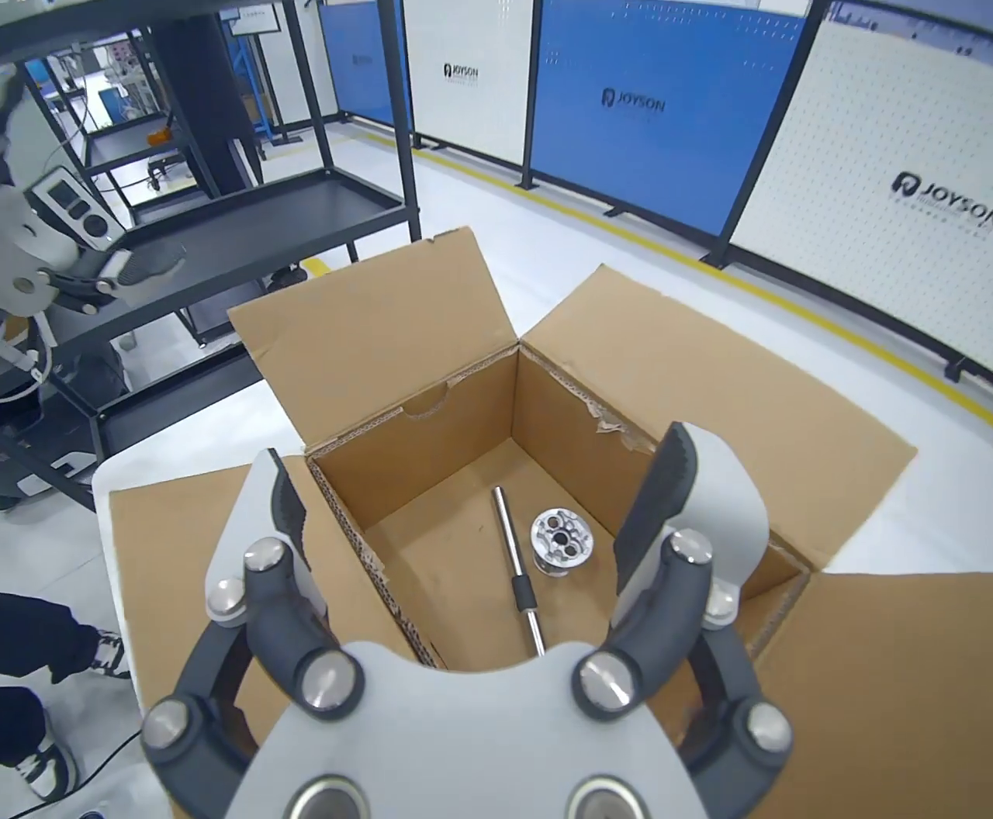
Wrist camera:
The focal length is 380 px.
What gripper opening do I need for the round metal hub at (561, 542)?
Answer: 60mm.
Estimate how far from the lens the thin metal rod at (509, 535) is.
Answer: 397mm.
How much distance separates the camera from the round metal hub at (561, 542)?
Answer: 355mm.
